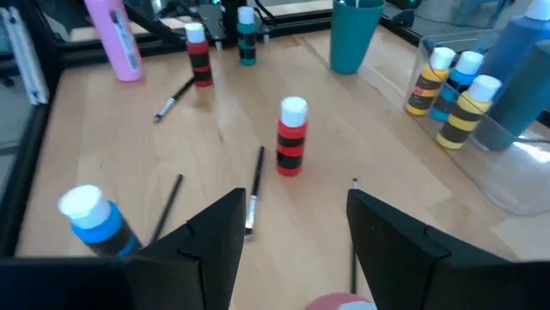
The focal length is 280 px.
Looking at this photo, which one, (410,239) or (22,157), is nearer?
(410,239)

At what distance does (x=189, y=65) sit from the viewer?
54.1cm

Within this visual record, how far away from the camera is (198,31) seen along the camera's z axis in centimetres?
42.8

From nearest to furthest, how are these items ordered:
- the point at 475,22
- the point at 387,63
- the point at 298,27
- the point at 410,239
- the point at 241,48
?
the point at 410,239 < the point at 241,48 < the point at 387,63 < the point at 298,27 < the point at 475,22

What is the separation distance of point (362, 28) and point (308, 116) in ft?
0.577

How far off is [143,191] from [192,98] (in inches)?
7.56

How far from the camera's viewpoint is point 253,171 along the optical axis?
0.356 metres

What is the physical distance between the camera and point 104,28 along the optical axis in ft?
1.405

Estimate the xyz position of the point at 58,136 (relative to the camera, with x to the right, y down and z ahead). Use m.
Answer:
(-0.307, -0.023, 0.396)

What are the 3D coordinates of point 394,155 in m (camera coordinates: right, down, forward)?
(0.166, 0.004, 0.382)

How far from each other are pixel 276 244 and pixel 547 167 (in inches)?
11.67

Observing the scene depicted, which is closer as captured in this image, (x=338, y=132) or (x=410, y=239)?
(x=410, y=239)

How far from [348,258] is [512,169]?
22.5cm

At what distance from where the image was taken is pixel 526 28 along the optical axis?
1.165 feet

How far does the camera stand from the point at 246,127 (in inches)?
16.35

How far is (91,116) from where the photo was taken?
1.403 feet

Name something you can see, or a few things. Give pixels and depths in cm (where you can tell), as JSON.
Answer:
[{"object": "wooden bench", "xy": [361, 129], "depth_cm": 41.9}, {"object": "pink bottle", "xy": [116, 39], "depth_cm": 44.1}, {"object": "teal cup", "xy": [354, 36], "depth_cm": 47.1}, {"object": "thin brush", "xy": [253, 189], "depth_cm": 33.0}, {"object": "blue bottle", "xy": [93, 219], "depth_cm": 20.6}, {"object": "clear container", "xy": [481, 147]}]

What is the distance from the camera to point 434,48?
0.395m
